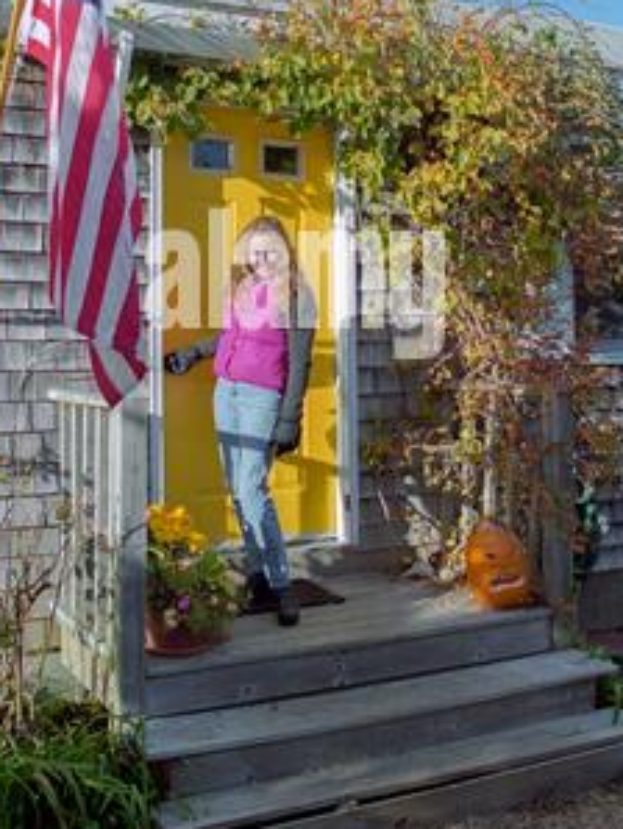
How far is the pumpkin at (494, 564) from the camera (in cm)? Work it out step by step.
Opposite edges: (498, 522), (498, 610)
Actual span ~ 36.7 cm
Apparent span = 610 - 522 = 88 px
Focal length ~ 1030 px
Depth = focal length * actual span / apparent span = 1030 * 36.7 / 88 = 429.6 cm
